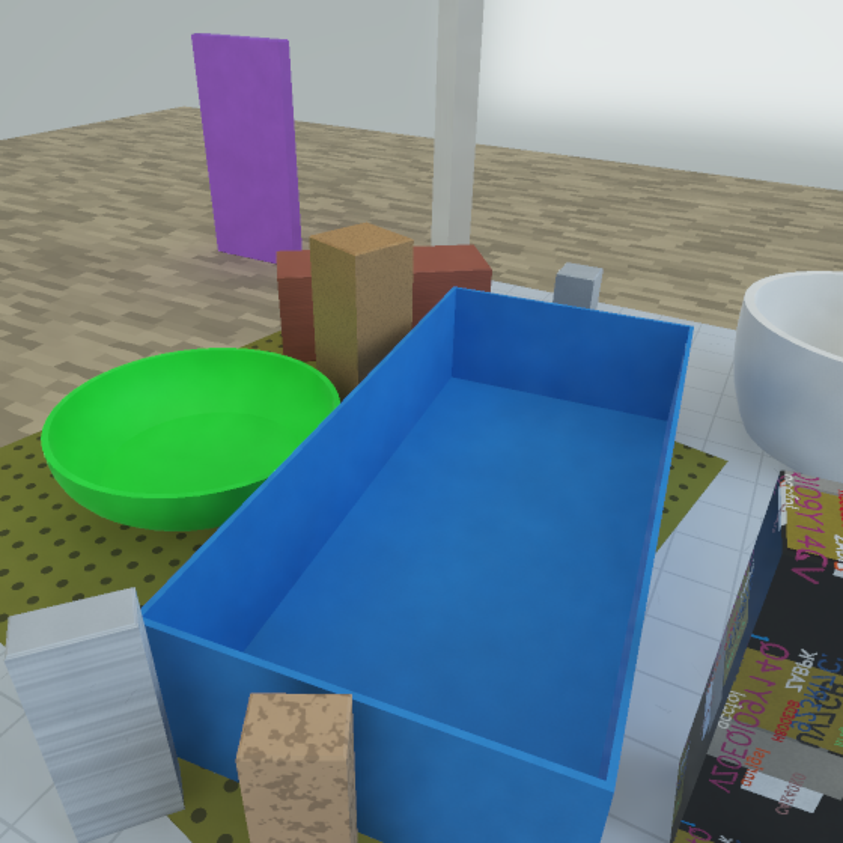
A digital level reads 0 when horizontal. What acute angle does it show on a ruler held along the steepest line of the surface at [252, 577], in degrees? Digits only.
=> 90
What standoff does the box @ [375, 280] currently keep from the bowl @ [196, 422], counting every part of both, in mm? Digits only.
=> 12
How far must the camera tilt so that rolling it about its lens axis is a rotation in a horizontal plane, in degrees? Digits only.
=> 58
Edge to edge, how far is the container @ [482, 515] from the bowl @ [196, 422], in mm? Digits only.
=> 9
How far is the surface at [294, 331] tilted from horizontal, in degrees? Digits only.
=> 90
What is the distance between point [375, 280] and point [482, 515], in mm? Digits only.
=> 123
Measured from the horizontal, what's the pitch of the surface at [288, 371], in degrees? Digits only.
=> 83
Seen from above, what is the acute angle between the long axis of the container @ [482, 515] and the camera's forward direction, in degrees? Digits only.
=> 20
